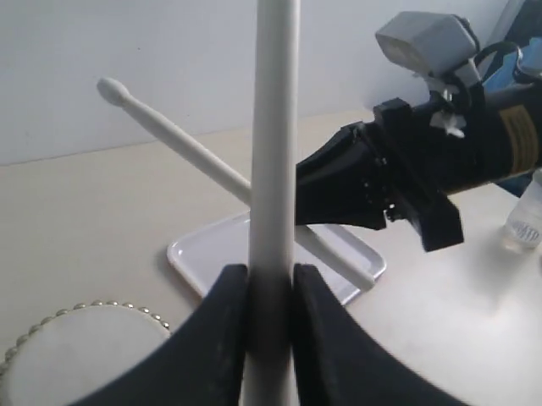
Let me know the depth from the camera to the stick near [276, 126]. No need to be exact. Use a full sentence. Along the camera's viewing axis, the stick near [276, 126] is 11 cm out.
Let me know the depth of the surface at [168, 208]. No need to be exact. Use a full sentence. Along the camera's viewing axis, the surface at [168, 208] is 60 cm out.
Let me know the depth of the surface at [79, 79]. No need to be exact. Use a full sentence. Along the camera's viewing axis, the surface at [79, 79] is 58 cm out.
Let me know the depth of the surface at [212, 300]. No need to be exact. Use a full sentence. Along the camera's viewing axis, the surface at [212, 300] is 9 cm out.
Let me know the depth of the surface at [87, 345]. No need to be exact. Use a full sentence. Along the camera's viewing axis, the surface at [87, 345] is 29 cm out.
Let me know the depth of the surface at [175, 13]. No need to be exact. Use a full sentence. Along the camera's viewing axis, the surface at [175, 13] is 60 cm out.
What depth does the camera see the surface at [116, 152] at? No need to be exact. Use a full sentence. The surface at [116, 152] is at a depth of 68 cm.
